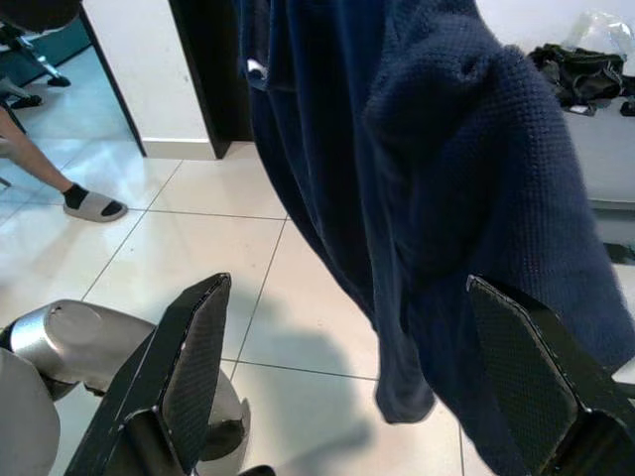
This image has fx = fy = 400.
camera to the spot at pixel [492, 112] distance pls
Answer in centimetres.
9.3 centimetres
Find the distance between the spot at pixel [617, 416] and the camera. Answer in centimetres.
6.5 centimetres
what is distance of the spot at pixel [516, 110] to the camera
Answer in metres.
0.090 metres
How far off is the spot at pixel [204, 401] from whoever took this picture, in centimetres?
8.6 centimetres
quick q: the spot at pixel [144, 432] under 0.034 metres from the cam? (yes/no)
no
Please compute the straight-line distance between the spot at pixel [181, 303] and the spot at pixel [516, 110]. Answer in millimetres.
88 millimetres
